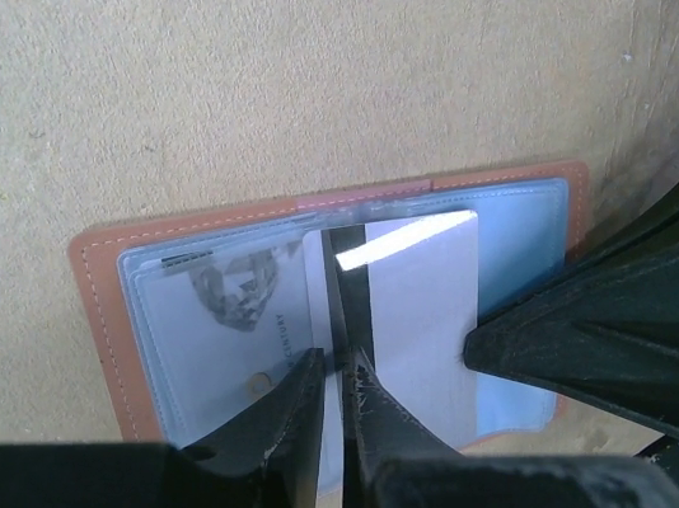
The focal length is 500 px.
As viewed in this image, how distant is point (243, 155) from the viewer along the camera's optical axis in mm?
135

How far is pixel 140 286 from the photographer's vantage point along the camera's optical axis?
133 millimetres

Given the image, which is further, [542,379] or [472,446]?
[472,446]

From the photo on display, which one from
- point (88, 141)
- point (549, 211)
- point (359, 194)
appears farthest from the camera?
point (549, 211)

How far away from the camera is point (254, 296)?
14.2 centimetres

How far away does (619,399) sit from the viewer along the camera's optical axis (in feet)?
0.465

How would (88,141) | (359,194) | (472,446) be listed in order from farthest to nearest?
(472,446) > (359,194) > (88,141)

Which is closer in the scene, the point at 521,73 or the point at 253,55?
the point at 253,55

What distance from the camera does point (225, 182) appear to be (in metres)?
0.135

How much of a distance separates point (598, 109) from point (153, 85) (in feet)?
0.459

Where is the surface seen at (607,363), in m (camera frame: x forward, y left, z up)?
(0.143, -0.081, -0.033)

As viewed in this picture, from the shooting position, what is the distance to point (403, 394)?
0.538 ft

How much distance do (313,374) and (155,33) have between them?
0.294ft

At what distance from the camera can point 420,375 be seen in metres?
0.164

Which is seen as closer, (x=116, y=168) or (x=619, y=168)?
(x=116, y=168)

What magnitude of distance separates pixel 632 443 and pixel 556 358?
0.116 meters

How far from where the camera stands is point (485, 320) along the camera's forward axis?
165 millimetres

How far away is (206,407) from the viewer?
0.147 m

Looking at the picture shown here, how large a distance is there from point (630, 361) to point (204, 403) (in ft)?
0.417

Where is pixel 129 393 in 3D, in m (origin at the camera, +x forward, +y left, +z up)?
(0.142, 0.060, -0.040)

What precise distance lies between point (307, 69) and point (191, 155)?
0.125 feet

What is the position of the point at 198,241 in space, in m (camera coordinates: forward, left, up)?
(0.136, 0.038, 0.003)

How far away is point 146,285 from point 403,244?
0.244 feet
